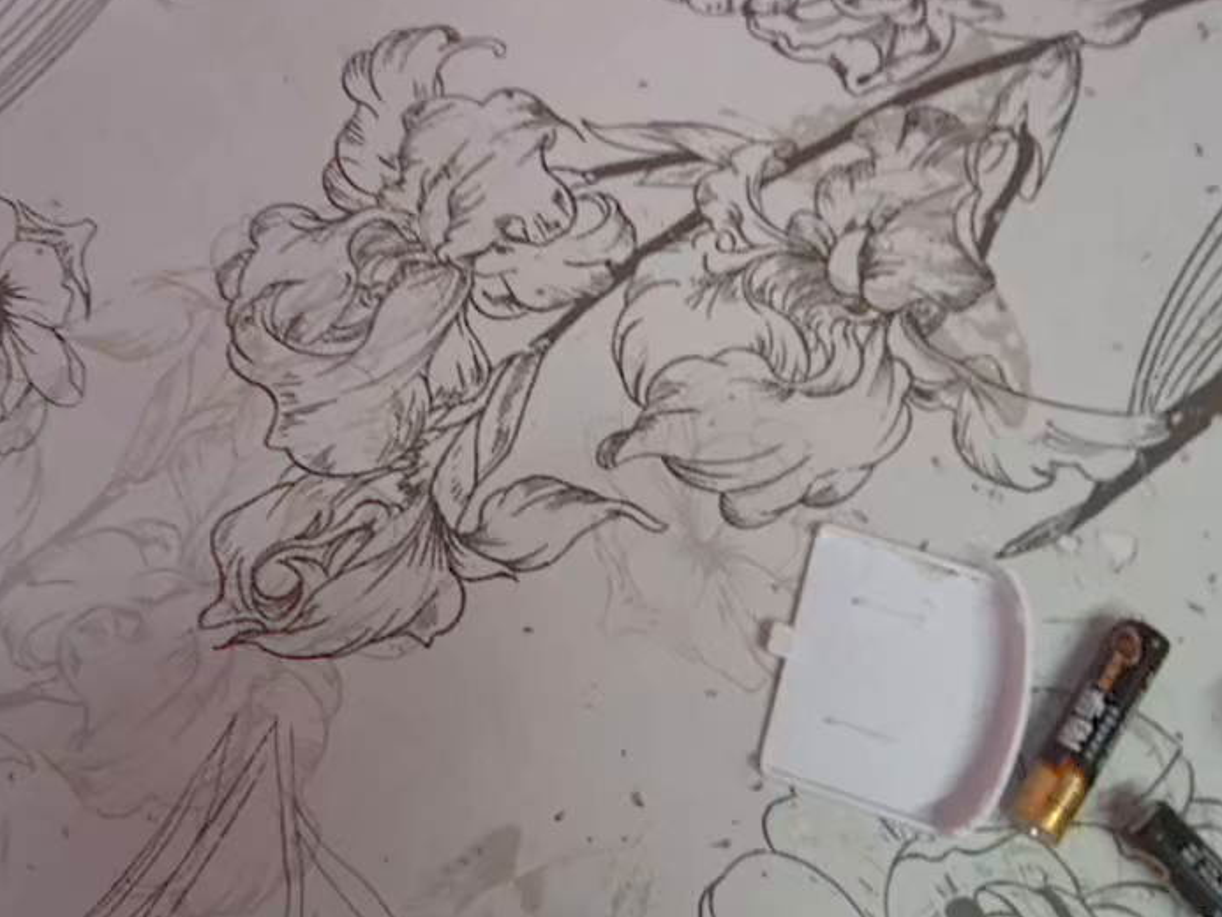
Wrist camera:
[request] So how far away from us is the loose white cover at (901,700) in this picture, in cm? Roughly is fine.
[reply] Roughly 23 centimeters.
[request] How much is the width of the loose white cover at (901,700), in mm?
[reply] Roughly 48 millimeters.
